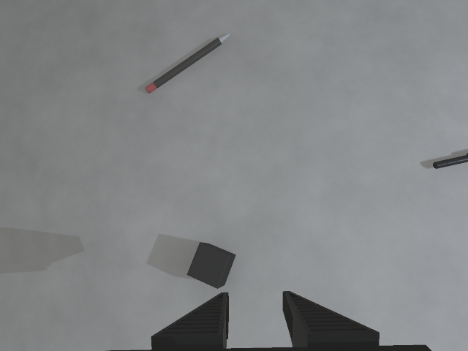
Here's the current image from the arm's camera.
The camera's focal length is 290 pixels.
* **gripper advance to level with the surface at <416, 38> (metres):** 0.162
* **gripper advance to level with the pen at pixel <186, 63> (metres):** 0.196
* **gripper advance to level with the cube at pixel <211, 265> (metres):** 0.089
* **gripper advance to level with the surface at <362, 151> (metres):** 0.130
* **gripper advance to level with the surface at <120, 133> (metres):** 0.189
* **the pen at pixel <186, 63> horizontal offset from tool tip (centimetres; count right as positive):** -6.8
